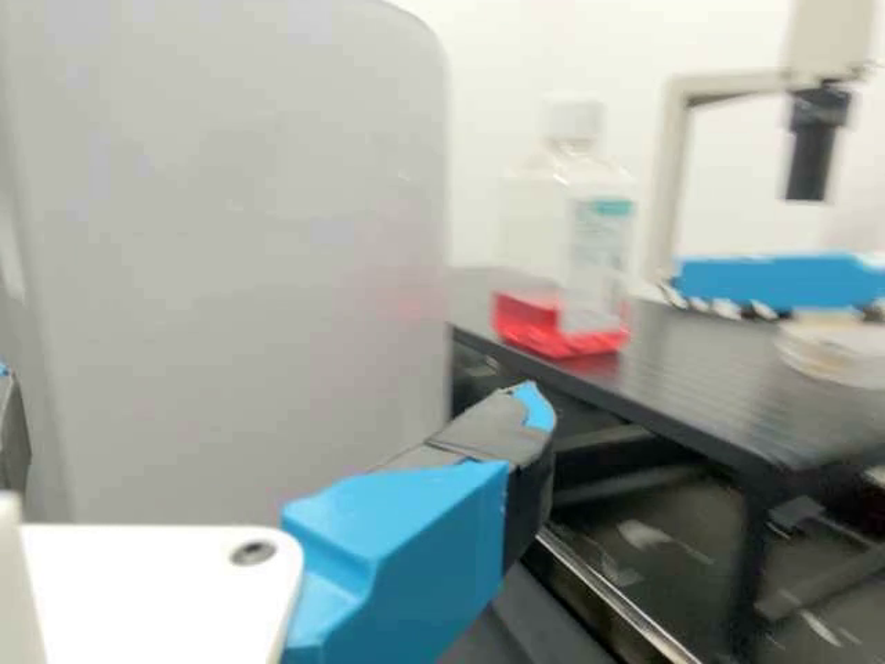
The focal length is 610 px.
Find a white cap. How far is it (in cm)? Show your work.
Position in the image: (573, 114)
Edge pixels: (544, 116), (603, 116)
Size in the image = 603 - 544 = 59 px
Real size: about 3.7 cm
Distance = focal length * real size / size in the image = 610 * 3.7 / 59 = 38.3 cm
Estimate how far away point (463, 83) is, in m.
1.128
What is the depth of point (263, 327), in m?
0.326
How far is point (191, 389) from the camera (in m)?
0.321
